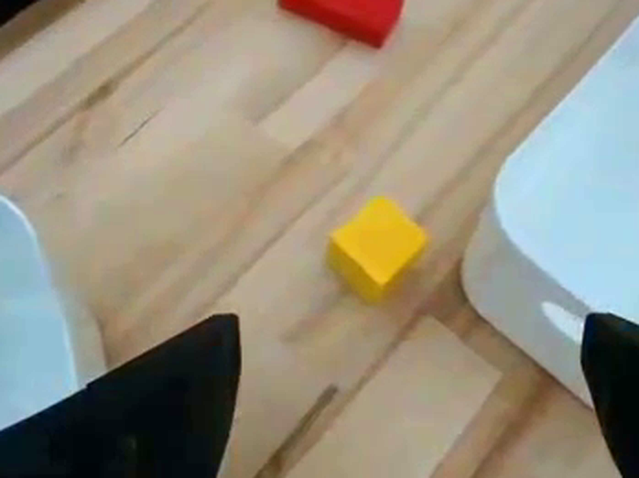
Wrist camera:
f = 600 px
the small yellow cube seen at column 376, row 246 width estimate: 38 millimeters
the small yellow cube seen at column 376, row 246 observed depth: 239 millimeters
